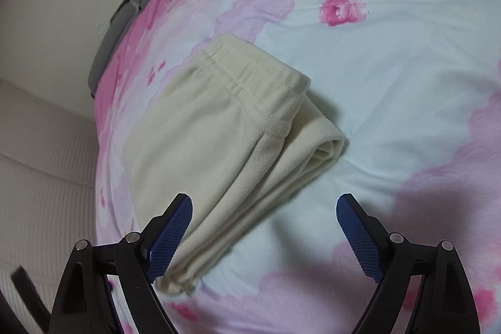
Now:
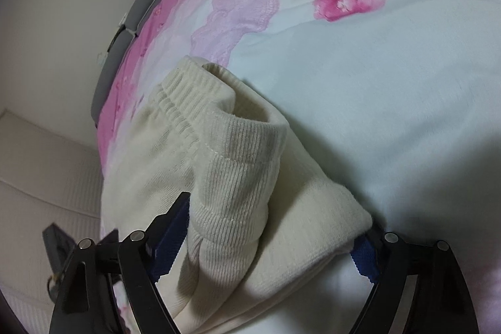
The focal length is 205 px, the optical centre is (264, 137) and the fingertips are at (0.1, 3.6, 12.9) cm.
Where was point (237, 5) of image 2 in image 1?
out of view
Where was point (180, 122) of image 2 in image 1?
[224, 73]
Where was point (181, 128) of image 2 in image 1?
[225, 77]
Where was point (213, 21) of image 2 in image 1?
[238, 8]
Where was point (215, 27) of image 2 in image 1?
[239, 13]
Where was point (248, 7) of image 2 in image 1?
[269, 2]
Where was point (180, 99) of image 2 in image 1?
[224, 59]
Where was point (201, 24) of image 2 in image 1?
[228, 9]
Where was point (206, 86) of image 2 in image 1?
[249, 52]
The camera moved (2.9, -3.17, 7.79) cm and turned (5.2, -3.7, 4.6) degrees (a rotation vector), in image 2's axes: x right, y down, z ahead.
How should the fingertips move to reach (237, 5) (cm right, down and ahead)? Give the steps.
Match in image 1: out of view, so can't triangulate
Depth ≈ 21.6 cm
Right of the camera ≈ -3.4 cm
Down from the camera ≈ -16.6 cm
From the fingertips = (right, down, depth) − fingertips = (-3.4, -16.6, 21.6) − (0.1, 3.6, 12.9) = (-3.5, -20.2, 8.7) cm
If I closed now, would that point be between the fingertips? no
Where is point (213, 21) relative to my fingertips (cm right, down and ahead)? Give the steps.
Match in image 1: (238, 8)
Lens distortion: large, but it mostly cancels out here
Without the rotation = (238, 8) rotated by (-5.2, 3.7, -4.6) degrees = (243, 35)
Parallax in x = 243 − 213 = 30 px
Pixels from centre = 243 − 264 = -21 px
Depth = (focal length × move right − pixels from centre × move ahead) ÷ parallax = (205 × 2.9 − (-21) × 7.79) ÷ 30 = (594.5 − (-163.59)) ÷ 30 = 758.09 ÷ 30 = 25.3 cm
Right of the camera ≈ -7.3 cm
Down from the camera ≈ -16.6 cm
From the fingertips = (right, down, depth) − fingertips = (-7.3, -16.6, 25.3) − (0.1, 3.6, 12.9) = (-7.4, -20.2, 12.4) cm
If I closed now, would that point be between the fingertips? no
